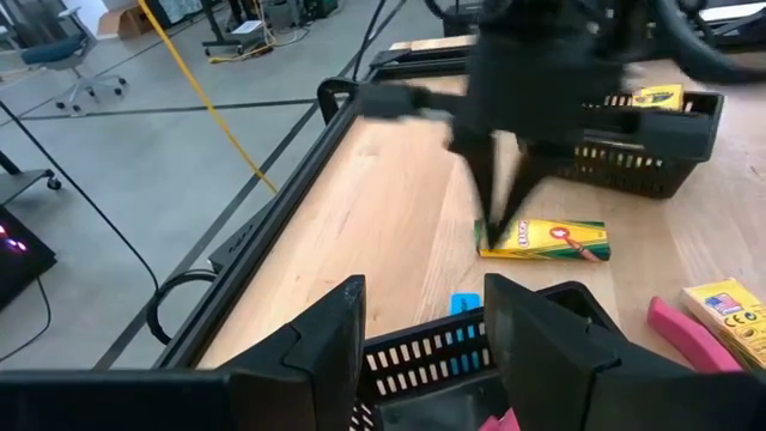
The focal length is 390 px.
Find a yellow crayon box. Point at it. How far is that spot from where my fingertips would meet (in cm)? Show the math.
Where the fingertips would meet: at (422, 287), depth ≈ 11.0 cm
Yellow crayon box: at (547, 240), depth ≈ 31.5 cm
Forward = object depth - fingertip depth = 31.5 - 11.0 = 20.5 cm
Right of the fingertips ≈ 12.1 cm
Down from the fingertips ≈ -0.2 cm
Total distance = √(forward² + right² + down²) = √(20.5² + 12.1² + (-0.2)²) = 23.8 cm
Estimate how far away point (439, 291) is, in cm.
31.4
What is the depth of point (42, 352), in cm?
158.2
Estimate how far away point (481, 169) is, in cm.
22.6
